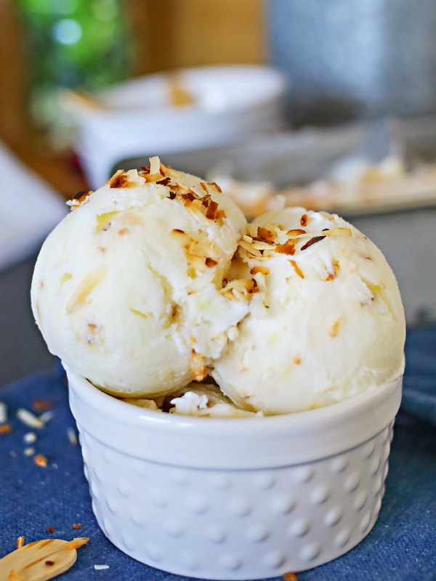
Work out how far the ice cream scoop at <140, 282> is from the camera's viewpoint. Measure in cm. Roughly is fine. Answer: about 24 cm
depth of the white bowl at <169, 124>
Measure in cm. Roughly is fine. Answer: about 60 cm
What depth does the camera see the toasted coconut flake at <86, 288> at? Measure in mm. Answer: about 242 mm
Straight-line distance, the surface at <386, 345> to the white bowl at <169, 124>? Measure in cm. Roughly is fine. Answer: about 37 cm
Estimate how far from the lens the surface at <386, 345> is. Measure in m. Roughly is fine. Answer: about 0.25 m
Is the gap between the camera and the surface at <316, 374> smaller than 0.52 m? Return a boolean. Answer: true
